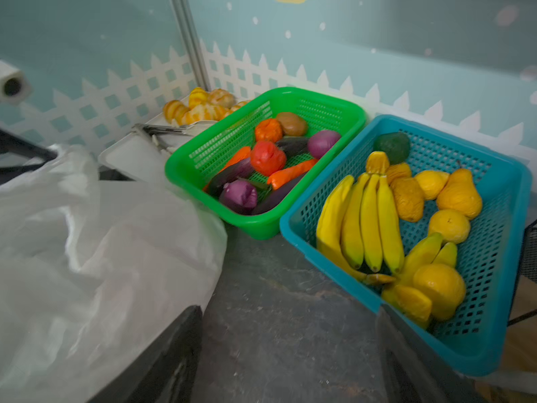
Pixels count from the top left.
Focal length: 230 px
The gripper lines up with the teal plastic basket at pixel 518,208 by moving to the right.
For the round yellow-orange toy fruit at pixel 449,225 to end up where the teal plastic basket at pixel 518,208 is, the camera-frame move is 6.3 cm to the right, 2.8 cm up and 4.8 cm back.
